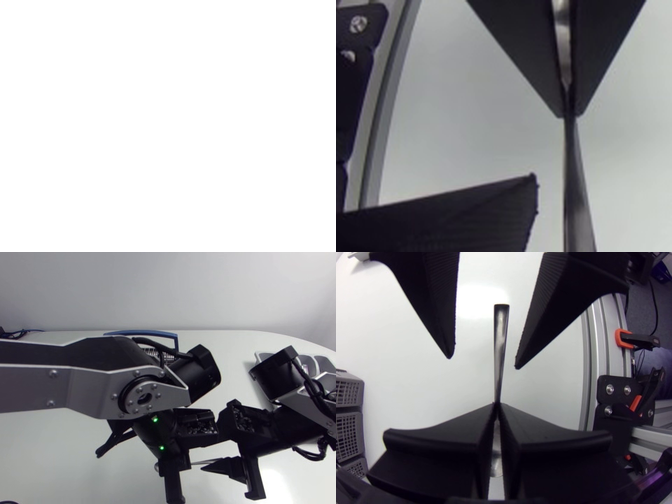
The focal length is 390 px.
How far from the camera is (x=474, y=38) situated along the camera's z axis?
0.972 ft

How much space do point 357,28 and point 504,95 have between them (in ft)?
0.39

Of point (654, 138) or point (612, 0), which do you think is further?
point (654, 138)

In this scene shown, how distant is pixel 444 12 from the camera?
1.029 feet

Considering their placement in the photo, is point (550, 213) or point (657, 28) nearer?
point (550, 213)

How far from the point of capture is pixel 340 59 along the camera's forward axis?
8.94 inches

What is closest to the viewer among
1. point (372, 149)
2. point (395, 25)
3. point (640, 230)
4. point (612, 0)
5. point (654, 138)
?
point (612, 0)

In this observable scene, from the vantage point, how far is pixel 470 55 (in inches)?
11.42

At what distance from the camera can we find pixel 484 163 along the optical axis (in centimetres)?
25.3

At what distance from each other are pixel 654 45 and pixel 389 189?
0.21 meters

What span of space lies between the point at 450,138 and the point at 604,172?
0.344 ft

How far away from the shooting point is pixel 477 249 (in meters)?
0.08

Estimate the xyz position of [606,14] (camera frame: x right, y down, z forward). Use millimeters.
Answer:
(24, -27, 90)

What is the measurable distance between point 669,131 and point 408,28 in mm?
215

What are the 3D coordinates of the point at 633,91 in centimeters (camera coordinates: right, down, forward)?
(8.7, -2.3, 25.2)

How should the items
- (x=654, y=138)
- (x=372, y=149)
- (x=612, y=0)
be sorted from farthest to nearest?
(x=372, y=149) > (x=654, y=138) > (x=612, y=0)

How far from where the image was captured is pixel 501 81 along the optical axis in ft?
0.90

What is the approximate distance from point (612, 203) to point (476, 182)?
0.09 meters

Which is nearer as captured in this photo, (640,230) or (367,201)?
(640,230)

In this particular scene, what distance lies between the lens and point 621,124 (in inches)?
9.62

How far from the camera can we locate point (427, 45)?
0.30 m

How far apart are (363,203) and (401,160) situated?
42 mm

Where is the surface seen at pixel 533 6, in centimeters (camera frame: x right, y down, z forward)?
(0.6, -2.8, 8.8)
